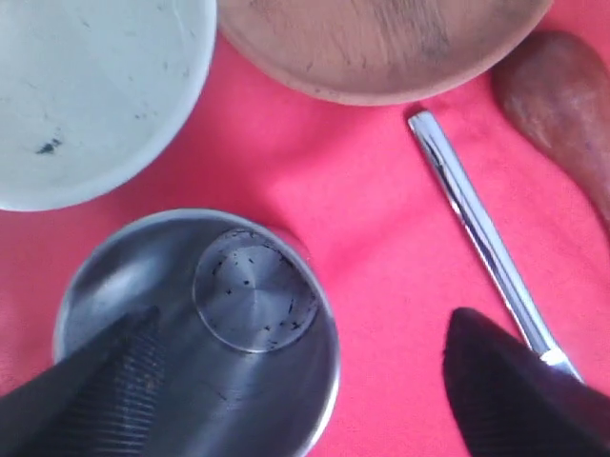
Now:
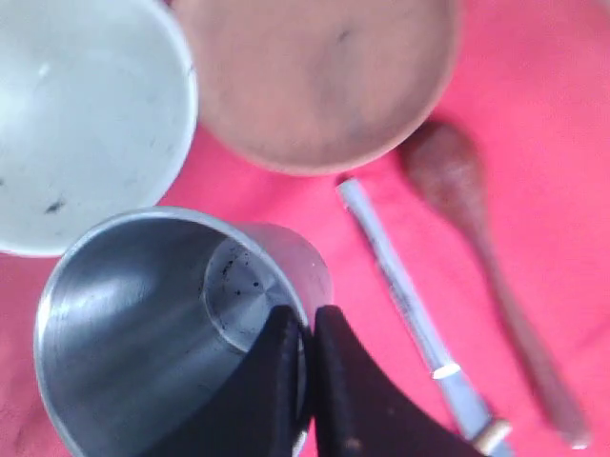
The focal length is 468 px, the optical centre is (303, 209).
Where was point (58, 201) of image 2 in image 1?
[53, 140]
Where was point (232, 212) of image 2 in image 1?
[268, 157]
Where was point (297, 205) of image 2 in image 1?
[352, 147]
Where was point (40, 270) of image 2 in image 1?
[40, 226]
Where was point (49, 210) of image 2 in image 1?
[43, 152]
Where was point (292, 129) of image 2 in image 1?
[347, 45]
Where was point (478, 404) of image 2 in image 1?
hidden
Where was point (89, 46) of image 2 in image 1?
out of view
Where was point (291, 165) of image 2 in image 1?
[345, 93]
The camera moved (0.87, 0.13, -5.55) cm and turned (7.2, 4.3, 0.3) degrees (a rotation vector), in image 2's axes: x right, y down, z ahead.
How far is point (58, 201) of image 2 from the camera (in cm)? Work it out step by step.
In image 1: (53, 140)
Lens distortion: small
With the camera's turn undone = (53, 140) rotated by (-7.2, -4.3, -0.3) degrees = (9, 199)
Parallax in x = 9 − 58 = -49 px
Pixels from centre = 9 − 303 = -294 px
Depth = (focal length × move right − pixels from centre × move ahead) / parallax = (468 × 0.87 − (-294) × (-5.55)) / (-49) = (407.16 − 1631.7) / (-49) = -1224.54 / (-49) = 25.0 cm
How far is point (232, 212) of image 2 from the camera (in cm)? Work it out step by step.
In image 1: (268, 157)
Lens distortion: small
With the camera's turn undone = (268, 157) rotated by (-7.2, -4.3, -0.3) degrees = (233, 216)
Parallax in y = 216 − 212 = 4 px, too small to triangulate
Depth ≈ 25.4 cm
